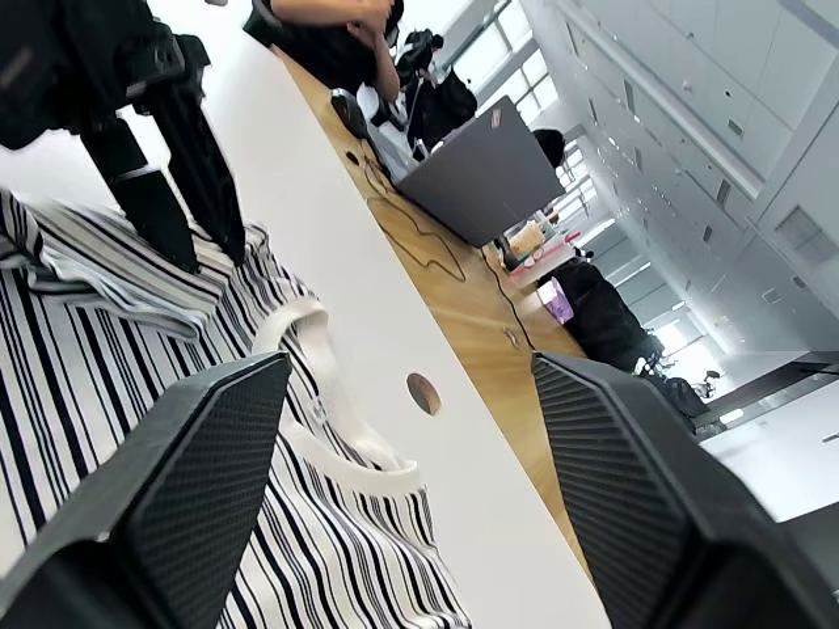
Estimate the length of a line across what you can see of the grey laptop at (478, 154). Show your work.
True size ≈ 23.5 cm
Endpoints: (409, 197), (525, 125)
Size in pixels = sqrt((525 - 409)^2 + (197 - 125)^2) = 137 px
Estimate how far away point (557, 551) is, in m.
0.401
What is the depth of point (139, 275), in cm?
22.2
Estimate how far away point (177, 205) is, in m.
0.209
